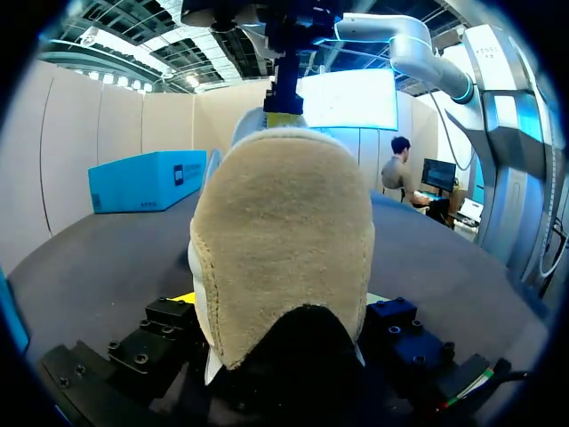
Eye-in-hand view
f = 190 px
In the comparison between the spot at (396, 223) and the spot at (310, 93), the closer to the camera is the spot at (396, 223).
Comparing how far the spot at (165, 134) and the spot at (166, 87) are from the camera, the farther is the spot at (166, 87).
The actual distance between the spot at (421, 241) and the spot at (430, 169) is close to 8.2 ft.
The straight-line distance between the spot at (166, 87) and the spot at (236, 101) is 11.7 ft.
Between the spot at (421, 241) and the spot at (236, 101), the one closer to the camera is the spot at (421, 241).
The spot at (430, 169) has a depth from the camera of 6.2 ft.
